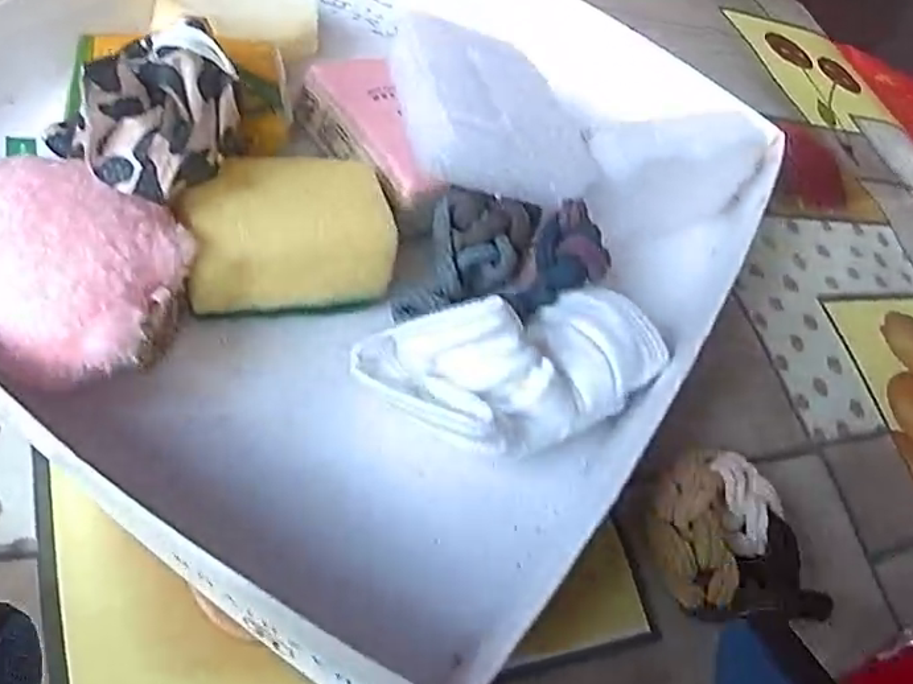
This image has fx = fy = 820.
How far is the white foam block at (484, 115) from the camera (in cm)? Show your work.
True size ~ 6.7 cm
Edges: (393, 82), (594, 156)
Apparent size = sqrt((594 - 393)**2 + (156 - 82)**2) = 214 px
Distance from the camera = focal length * true size / apparent size = 820 * 6.7 / 214 = 25.7 cm
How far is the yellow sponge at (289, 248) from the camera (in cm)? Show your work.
True size ~ 4.5 cm
Edges: (282, 156), (294, 310)
Apparent size = sqrt((294 - 282)**2 + (310 - 156)**2) = 154 px
Distance from the camera = focal length * true size / apparent size = 820 * 4.5 / 154 = 24.0 cm
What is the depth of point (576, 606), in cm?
21.1
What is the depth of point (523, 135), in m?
0.23
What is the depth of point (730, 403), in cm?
27.2
